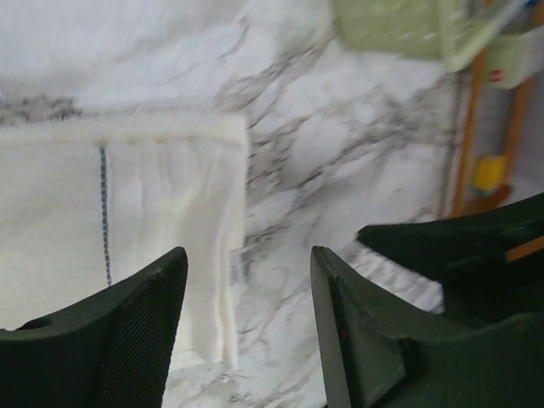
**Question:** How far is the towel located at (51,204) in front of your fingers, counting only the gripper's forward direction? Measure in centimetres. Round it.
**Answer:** I'd say 3 cm.

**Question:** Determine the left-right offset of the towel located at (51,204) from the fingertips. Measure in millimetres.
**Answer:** 92 mm left, roughly.

